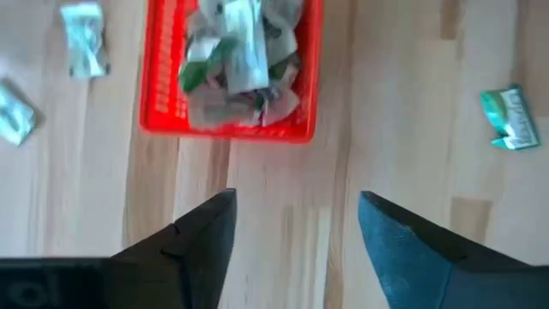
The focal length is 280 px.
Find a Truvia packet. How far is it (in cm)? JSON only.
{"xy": [503, 102], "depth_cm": 21.0}
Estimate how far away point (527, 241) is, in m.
0.22
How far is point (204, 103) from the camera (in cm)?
18.5
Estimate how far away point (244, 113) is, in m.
0.20
